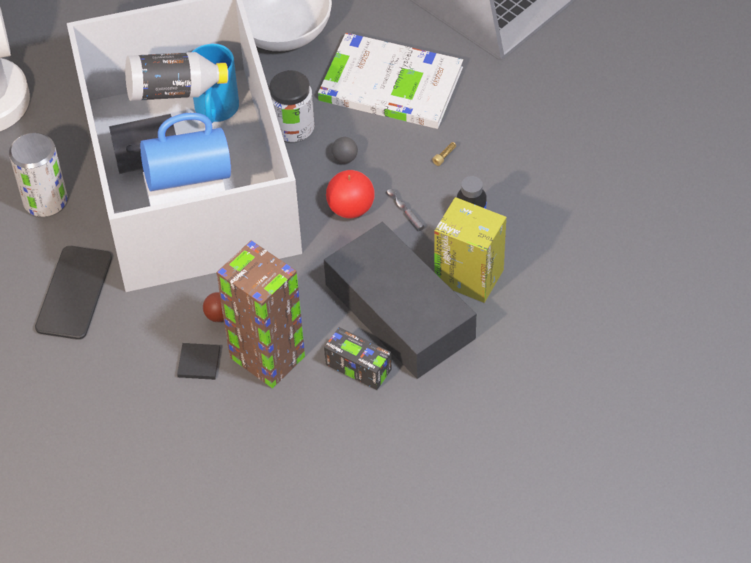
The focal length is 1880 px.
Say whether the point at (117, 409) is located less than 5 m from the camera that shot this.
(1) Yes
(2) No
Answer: (1)
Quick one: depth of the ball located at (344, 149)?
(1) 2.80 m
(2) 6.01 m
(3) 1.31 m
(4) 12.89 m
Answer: (1)
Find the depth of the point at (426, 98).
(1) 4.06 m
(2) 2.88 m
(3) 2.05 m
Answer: (2)
